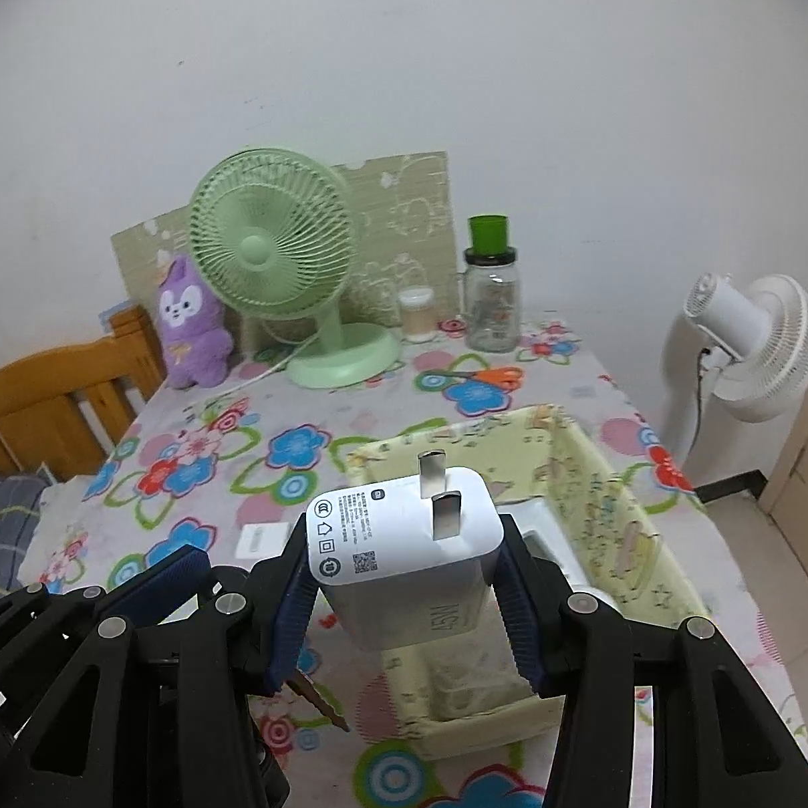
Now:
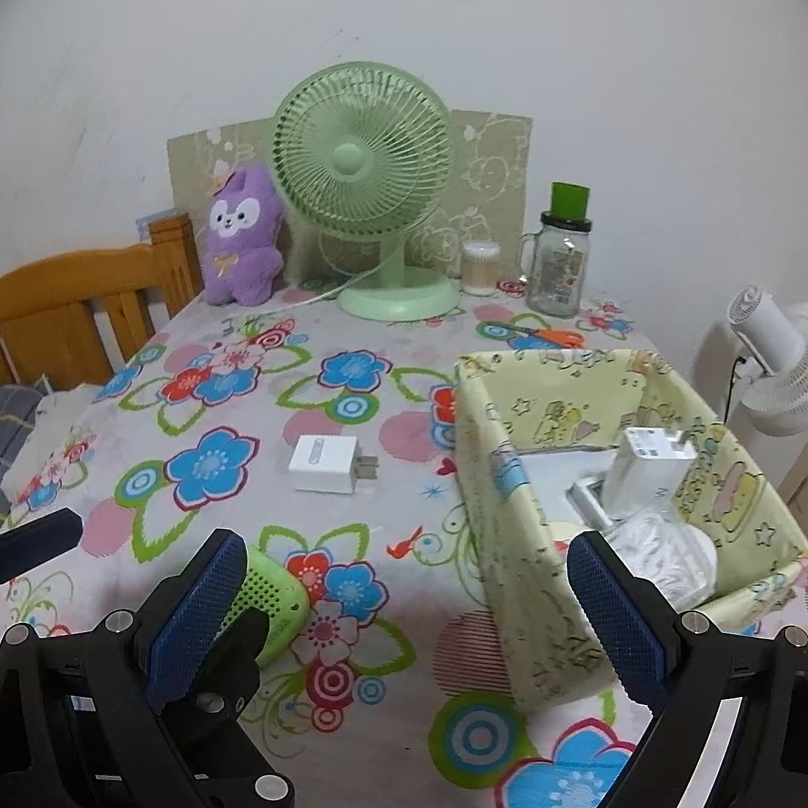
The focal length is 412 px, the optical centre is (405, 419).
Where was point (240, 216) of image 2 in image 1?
[186, 305]
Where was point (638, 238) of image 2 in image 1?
[578, 248]
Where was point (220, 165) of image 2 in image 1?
[161, 254]
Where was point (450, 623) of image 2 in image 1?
[368, 684]
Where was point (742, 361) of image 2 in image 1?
[707, 353]
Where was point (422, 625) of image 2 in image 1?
[347, 685]
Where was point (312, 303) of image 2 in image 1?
[264, 378]
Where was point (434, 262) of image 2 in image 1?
[376, 314]
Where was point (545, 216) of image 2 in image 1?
[467, 255]
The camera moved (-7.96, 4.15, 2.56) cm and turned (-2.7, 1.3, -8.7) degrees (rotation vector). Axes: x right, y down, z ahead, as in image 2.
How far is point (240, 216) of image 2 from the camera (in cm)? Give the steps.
In image 1: (186, 305)
Lens distortion: too large to triangulate
Depth ≈ 51.4 cm
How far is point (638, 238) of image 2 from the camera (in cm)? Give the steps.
In image 1: (578, 248)
Lens distortion: too large to triangulate
Depth ≈ 58.2 cm
